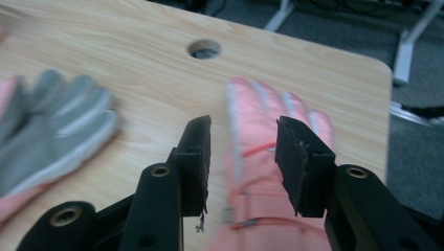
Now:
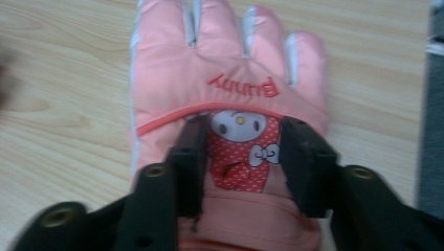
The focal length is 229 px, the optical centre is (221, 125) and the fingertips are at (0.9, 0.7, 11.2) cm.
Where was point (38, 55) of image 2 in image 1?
[137, 104]
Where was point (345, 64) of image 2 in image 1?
[342, 132]
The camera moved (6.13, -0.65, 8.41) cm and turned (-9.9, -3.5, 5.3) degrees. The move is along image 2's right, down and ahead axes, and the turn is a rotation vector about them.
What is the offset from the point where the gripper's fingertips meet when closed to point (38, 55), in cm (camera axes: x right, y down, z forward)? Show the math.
In image 1: (137, 104)
Lens distortion: small
With the camera's turn undone = (137, 104) rotated by (9.9, 3.5, -5.3) degrees = (147, 71)
Parallax in x = 147 − 38 = 109 px
Pixels from centre = 147 − 221 = -74 px
Depth = (focal length × move right − pixels from centre × move ahead) ÷ parallax = (229 × 6.13 − (-74) × 8.41) ÷ 109 = (1403.77 − (-622.34)) ÷ 109 = 2026.11 ÷ 109 = 18.6 cm
Right of the camera ≈ -15.1 cm
Down from the camera ≈ -5.7 cm
Offset = (right, down, depth) − fingertips = (-15.1, -5.7, 18.6) − (0.9, 0.7, 11.2) = (-16.0, -6.4, 7.4) cm
Would closing now pinch that exact spot? no
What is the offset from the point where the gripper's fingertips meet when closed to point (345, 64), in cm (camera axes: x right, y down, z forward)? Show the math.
In image 1: (342, 132)
Lens distortion: small
With the camera's turn undone = (342, 132) rotated by (9.9, 3.5, -5.3) degrees = (361, 79)
Parallax in x = 361 − 345 = 16 px
Pixels from centre = 361 − 221 = 140 px
Depth = (focal length × move right − pixels from centre × move ahead) ÷ parallax = (229 × 6.13 − 140 × 8.41) ÷ 16 = (1403.77 − 1177.4) ÷ 16 = 226.37 ÷ 16 = 14.1 cm
Right of the camera = (x − centre x) × depth ÷ focal length = (345 − 221) × 14.1 ÷ 229 = 7.6 cm
Down from the camera = (y − centre y) × depth ÷ focal length = (64 − 125) × 14.1 ÷ 229 = -3.8 cm
Offset = (right, down, depth) − fingertips = (7.6, -3.8, 14.1) − (0.9, 0.7, 11.2) = (6.7, -4.5, 2.9) cm
Would closing now pinch that exact spot? no
